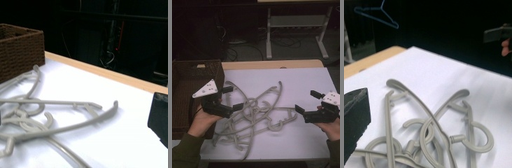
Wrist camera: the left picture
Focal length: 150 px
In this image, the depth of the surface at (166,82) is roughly 175.3 centimetres.
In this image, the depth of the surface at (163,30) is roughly 139.6 centimetres.
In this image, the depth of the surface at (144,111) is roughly 36.3 centimetres.
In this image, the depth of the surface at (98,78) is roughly 48.2 centimetres.
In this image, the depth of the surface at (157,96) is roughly 8.9 centimetres.
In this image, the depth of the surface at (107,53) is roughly 178.5 centimetres.
